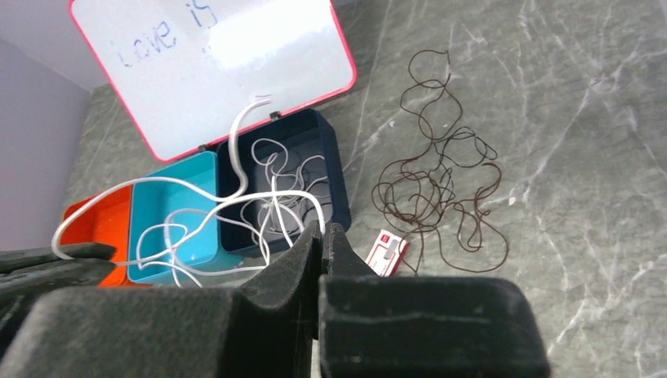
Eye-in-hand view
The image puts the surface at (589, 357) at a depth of 342 mm.
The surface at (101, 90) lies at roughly 844 mm from the camera.
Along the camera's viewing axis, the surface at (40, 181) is 749 mm out.
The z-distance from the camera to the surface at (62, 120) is 807 mm.
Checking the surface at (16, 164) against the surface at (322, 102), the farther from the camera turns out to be the surface at (16, 164).
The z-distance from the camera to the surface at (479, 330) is 31 mm.
